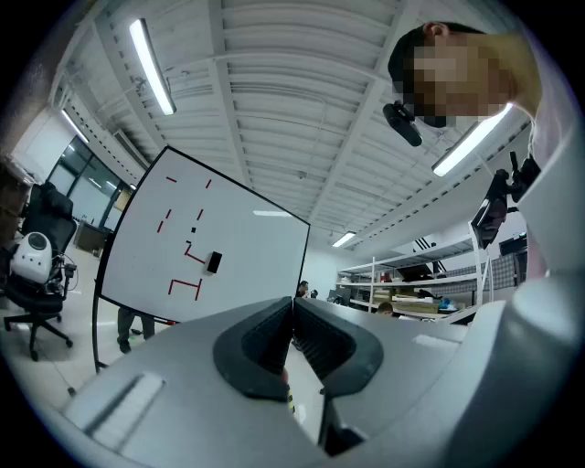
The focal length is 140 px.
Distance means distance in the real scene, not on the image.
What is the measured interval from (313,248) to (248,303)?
12.606 feet

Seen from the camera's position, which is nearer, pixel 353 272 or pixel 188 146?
pixel 188 146

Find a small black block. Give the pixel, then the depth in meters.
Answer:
(212,262), 0.679 meters

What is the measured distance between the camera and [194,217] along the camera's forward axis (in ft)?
2.163

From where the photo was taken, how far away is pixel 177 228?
0.599 metres

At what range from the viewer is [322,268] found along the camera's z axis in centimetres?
434.3

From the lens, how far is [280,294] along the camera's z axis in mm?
917

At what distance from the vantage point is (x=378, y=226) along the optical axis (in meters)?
3.041

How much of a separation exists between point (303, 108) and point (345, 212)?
7.928 ft

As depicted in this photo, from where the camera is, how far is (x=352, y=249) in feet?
16.236

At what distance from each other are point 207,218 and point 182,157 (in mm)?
416

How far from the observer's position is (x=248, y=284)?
0.793 m

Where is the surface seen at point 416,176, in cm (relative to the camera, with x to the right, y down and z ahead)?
(193.6, -86.8, 164.2)

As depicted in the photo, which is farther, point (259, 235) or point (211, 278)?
point (259, 235)

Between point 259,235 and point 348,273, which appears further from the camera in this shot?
point 348,273

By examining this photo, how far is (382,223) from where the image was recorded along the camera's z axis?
2922 mm

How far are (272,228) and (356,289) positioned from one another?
428.2cm

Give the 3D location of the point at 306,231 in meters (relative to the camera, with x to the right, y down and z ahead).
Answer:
(0.121, -0.004, 1.180)
